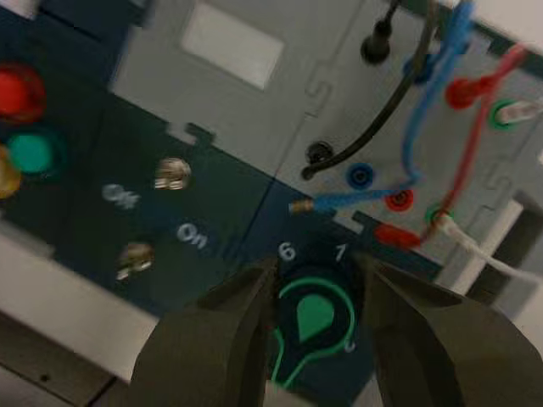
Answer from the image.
Compute the depth of pixel (70, 198) in camera coordinates.
A) 31.3 cm B) 21.3 cm
B) 21.3 cm
In three-dimensional space, how far apart are pixel (446, 305) and pixel (327, 121)?
A) 36.9 cm B) 6.5 cm C) 20.7 cm D) 11.6 cm
D) 11.6 cm
Next: pixel (110, 299) or pixel (193, 205), which is closer to the camera?
A) pixel (193, 205) B) pixel (110, 299)
A) pixel (193, 205)
Estimate depth: pixel (446, 305).
A) 1.0 cm B) 8.4 cm C) 2.0 cm D) 4.1 cm
B) 8.4 cm
